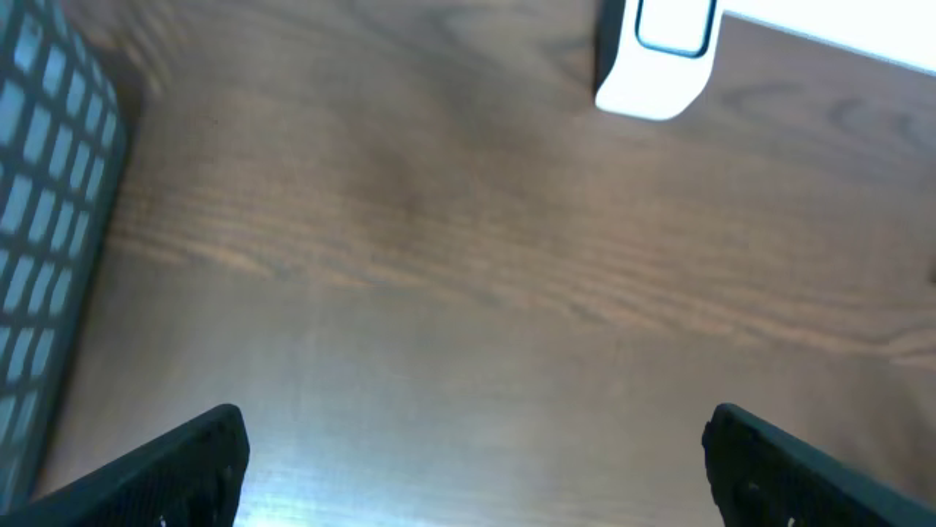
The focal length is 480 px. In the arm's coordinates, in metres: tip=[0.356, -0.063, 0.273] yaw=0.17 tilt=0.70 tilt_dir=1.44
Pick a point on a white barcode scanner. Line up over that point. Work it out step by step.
White barcode scanner: at (658, 34)
Where the gripper would land: (380, 380)
Offset right in the image: about 0.212 m
Offset up in the image: about 0.285 m
Image right, in the arm's axes = (cos(yaw), sin(yaw)) = (cos(0.17), sin(0.17)) = (0.986, 0.169)
Image up, in the arm's axes = (-sin(yaw), cos(yaw)) = (-0.169, 0.986)
Move = offset right * image right + offset up * image up = 0.212 * (0.986, 0.169) + 0.285 * (-0.169, 0.986) = (0.161, 0.317) m
Target = tip + move = (0.356, -0.063) + (0.161, 0.317) = (0.517, 0.254) m
Length of the move = sqrt(0.161^2 + 0.317^2) = 0.356 m
Lined up before the move (within 0.02 m)? 0.356 >= 0.02, so no
